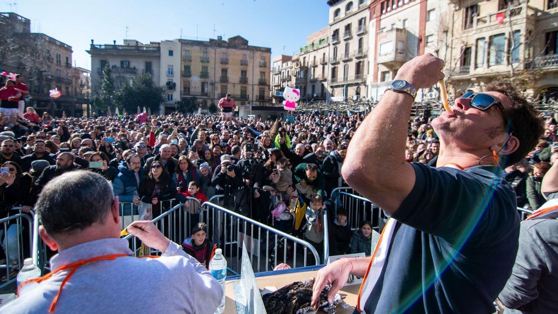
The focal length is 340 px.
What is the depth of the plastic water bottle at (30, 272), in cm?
239.6
